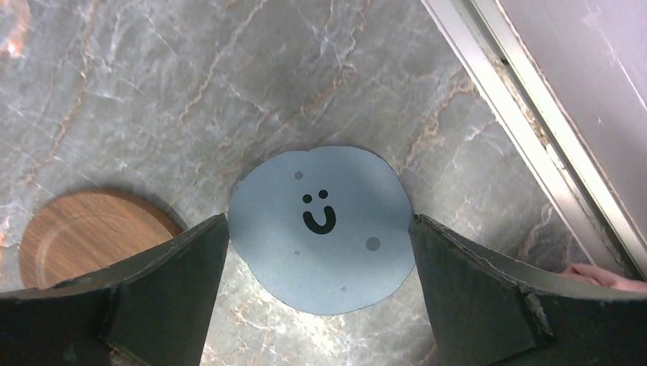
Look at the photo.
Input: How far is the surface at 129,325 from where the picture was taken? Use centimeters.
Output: around 7.3 cm
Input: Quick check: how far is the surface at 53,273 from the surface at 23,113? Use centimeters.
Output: around 7.8 cm
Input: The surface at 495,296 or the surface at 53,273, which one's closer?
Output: the surface at 495,296
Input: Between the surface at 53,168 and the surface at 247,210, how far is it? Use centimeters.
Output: around 9.8 cm
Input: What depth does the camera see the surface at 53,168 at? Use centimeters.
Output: around 15.8 cm
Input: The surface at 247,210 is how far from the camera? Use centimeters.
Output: around 15.2 cm
